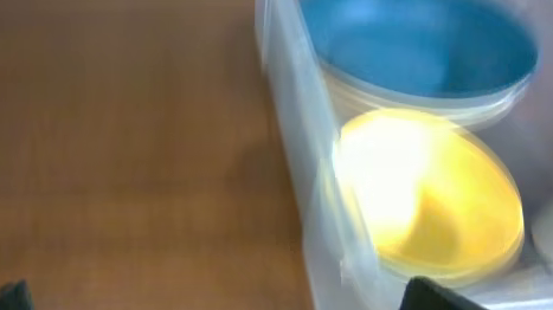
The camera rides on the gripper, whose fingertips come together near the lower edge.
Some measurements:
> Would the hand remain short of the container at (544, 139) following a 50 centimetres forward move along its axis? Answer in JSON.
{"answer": false}
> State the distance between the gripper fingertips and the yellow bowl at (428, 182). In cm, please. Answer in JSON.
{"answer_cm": 26.0}
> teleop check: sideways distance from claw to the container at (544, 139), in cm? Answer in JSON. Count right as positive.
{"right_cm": 30.8}
